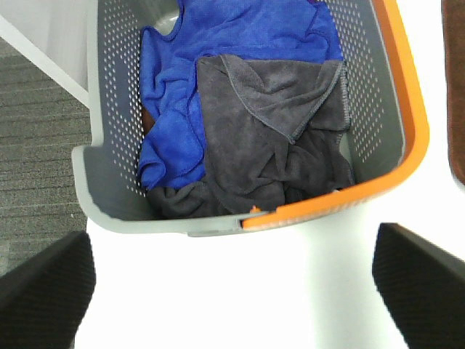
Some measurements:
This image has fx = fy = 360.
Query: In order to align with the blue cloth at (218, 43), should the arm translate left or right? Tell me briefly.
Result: Going by the photo, left.
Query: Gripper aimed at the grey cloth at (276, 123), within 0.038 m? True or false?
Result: False
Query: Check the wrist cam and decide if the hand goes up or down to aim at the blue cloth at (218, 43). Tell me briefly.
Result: I'd say up.
